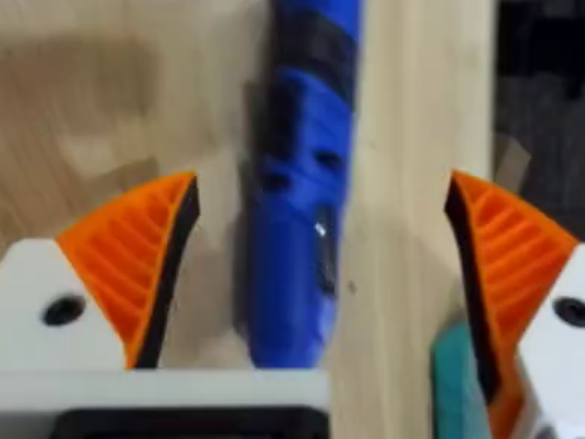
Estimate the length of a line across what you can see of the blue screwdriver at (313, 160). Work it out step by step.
Real size: about 4.2 cm
Edges: (250, 154), (351, 165)
Apparent size = sqrt((351 - 250)^2 + (165 - 154)^2) = 102 px
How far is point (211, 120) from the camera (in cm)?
20.3
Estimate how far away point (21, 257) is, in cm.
13.9
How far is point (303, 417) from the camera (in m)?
0.096
